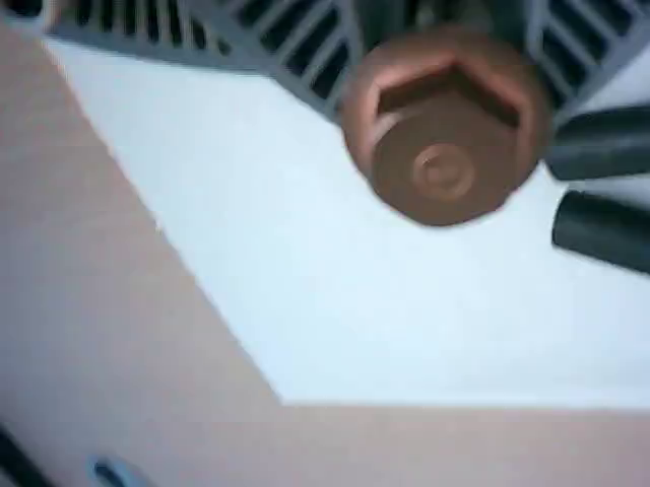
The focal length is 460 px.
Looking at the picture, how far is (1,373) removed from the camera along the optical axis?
0.194 metres

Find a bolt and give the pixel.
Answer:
[442,123]
